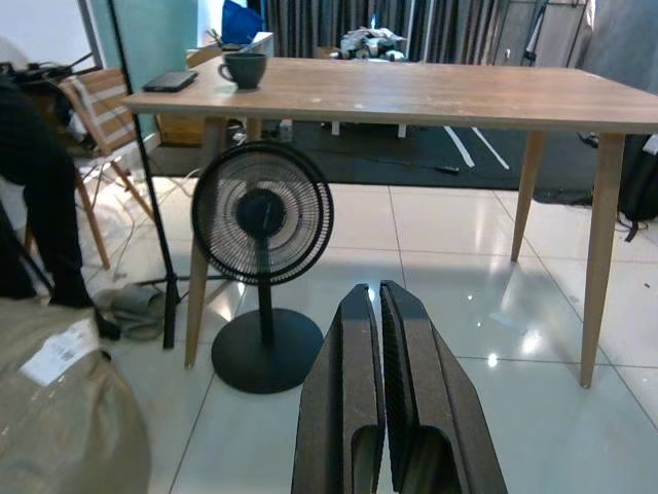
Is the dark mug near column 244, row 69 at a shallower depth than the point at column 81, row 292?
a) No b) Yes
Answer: b) Yes
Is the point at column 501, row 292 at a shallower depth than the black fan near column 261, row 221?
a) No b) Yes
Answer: a) No
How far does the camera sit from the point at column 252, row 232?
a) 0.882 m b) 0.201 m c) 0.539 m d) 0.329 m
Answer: a) 0.882 m
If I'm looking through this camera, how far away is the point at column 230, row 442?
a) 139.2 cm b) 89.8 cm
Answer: b) 89.8 cm
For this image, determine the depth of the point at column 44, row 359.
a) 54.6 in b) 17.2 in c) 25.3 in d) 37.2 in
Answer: c) 25.3 in
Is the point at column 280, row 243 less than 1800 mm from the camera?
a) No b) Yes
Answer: b) Yes
